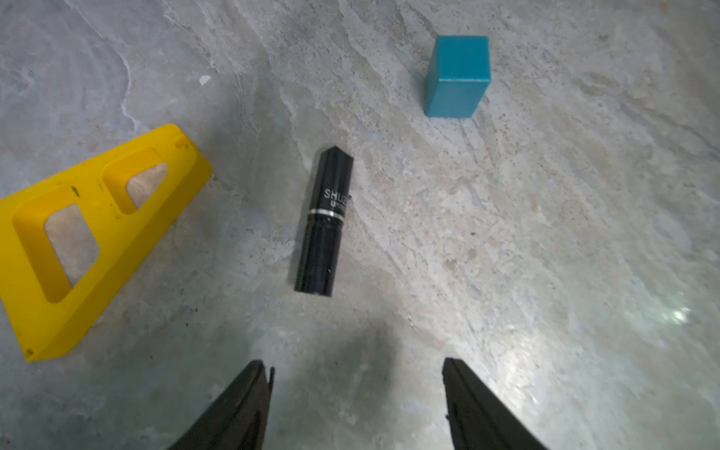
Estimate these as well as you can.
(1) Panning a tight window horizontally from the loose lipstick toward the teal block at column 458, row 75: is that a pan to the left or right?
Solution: Right.
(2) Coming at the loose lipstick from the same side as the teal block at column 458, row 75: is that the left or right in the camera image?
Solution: Right.
